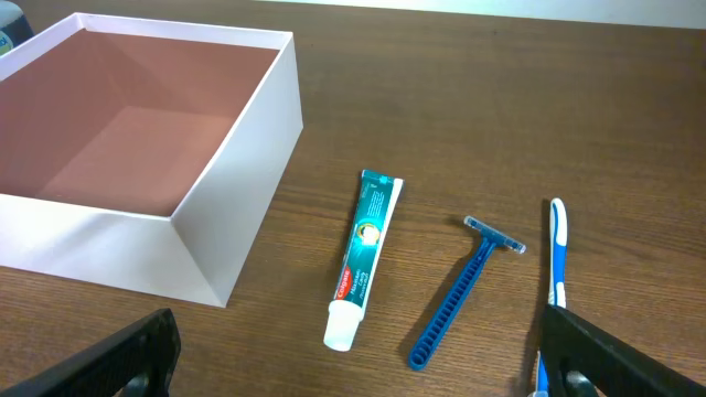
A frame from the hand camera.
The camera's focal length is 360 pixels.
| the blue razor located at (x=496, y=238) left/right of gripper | right |
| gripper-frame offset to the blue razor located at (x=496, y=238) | right: 103 millimeters, down: 61 millimeters, forward: 147 millimeters |
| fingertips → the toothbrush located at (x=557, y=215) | 233 millimeters |
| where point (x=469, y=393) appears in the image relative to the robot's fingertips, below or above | below |
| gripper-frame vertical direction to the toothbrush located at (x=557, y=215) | down |
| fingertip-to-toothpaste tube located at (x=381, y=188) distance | 194 millimeters |
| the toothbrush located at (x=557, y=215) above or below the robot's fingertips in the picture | above |
